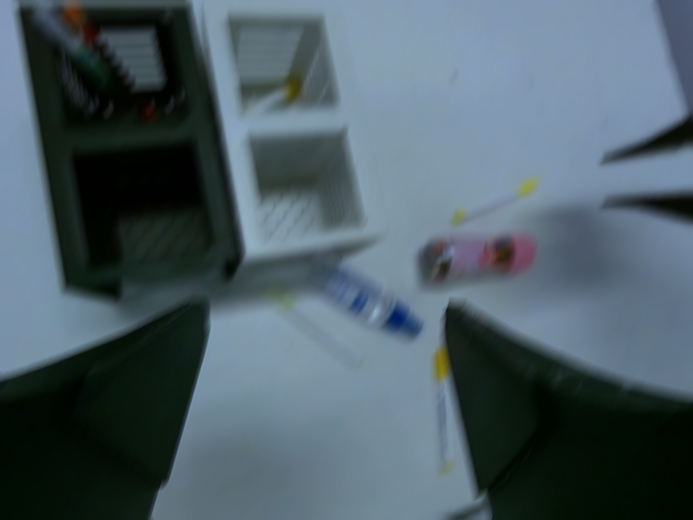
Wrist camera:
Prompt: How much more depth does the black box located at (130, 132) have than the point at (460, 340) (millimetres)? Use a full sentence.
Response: The offset in depth of the black box located at (130, 132) relative to the point at (460, 340) is 148 millimetres.

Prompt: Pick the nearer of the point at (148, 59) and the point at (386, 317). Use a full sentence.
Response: For the point at (148, 59) versus the point at (386, 317), closer to the camera is the point at (148, 59).

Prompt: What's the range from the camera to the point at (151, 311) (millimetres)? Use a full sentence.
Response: In camera coordinates, the point at (151, 311) has a depth of 383 millimetres.

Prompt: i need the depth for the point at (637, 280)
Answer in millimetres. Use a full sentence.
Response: From the viewpoint of this photo, the point at (637, 280) is 550 millimetres away.

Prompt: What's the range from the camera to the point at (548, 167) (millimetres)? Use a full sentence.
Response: From the lens, the point at (548, 167) is about 534 millimetres away.

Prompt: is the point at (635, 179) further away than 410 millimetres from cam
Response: Yes.

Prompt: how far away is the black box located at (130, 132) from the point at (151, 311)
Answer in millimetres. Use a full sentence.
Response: The distance of the point at (151, 311) from the black box located at (130, 132) is about 171 millimetres.

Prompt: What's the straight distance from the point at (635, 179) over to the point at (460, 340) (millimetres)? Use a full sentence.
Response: Between the point at (635, 179) and the point at (460, 340), the distance is 592 millimetres.

